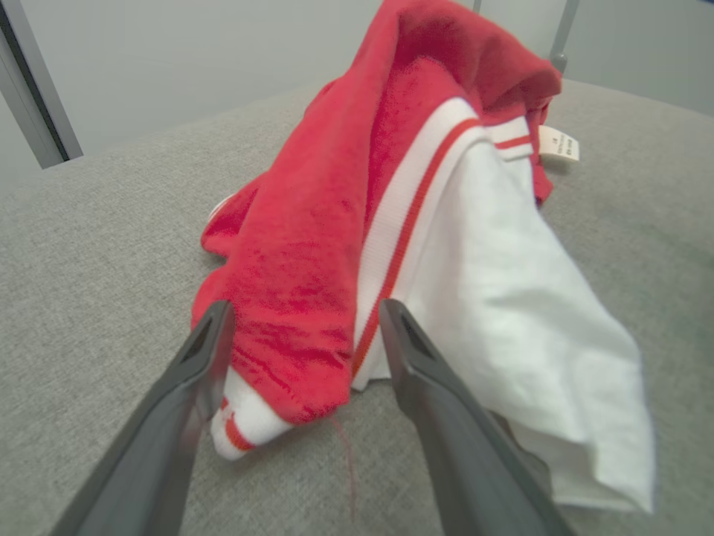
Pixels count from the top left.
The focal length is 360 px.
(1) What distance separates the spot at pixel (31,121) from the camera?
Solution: 17.5 inches
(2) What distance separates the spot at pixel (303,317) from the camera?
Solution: 3.7 inches
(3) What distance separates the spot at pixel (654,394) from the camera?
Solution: 5.5 inches
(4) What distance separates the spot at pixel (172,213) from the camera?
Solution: 7.3 inches
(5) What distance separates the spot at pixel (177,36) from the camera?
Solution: 20.3 inches
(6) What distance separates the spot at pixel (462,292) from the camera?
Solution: 3.9 inches
